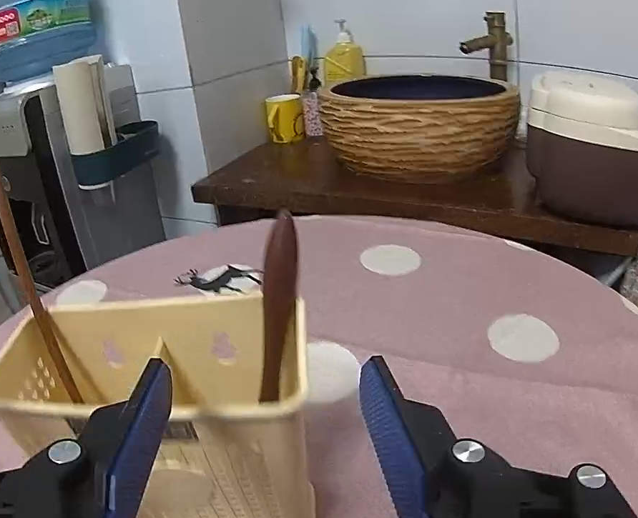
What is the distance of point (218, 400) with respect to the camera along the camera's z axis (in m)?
0.22

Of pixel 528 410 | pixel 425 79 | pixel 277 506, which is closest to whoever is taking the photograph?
pixel 277 506

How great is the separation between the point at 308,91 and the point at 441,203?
0.50 meters

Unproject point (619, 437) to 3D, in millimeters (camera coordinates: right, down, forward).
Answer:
(235, 134, 259)

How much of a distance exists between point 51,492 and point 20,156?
0.79m

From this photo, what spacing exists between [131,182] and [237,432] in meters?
0.84

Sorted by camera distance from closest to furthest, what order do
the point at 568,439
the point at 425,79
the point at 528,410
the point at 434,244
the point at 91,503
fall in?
the point at 91,503, the point at 568,439, the point at 528,410, the point at 434,244, the point at 425,79

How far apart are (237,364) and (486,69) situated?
0.95 meters

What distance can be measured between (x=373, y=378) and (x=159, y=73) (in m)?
0.85

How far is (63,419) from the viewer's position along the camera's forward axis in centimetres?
13.9

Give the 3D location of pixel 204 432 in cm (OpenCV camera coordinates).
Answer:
(-3.9, 6.2, 14.3)

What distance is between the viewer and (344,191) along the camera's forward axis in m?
0.70

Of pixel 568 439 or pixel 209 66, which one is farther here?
pixel 209 66

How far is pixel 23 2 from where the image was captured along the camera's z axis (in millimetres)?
565

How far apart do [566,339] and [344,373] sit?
213 mm

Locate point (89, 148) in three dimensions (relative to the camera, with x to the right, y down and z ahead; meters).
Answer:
(-0.390, -0.191, 0.667)

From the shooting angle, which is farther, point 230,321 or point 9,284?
point 9,284

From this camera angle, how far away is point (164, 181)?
0.92 m

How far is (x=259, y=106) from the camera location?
98.8cm

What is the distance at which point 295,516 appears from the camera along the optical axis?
0.617 ft

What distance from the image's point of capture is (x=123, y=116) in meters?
0.82

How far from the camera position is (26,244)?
87.8 cm

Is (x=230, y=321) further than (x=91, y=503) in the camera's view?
Yes
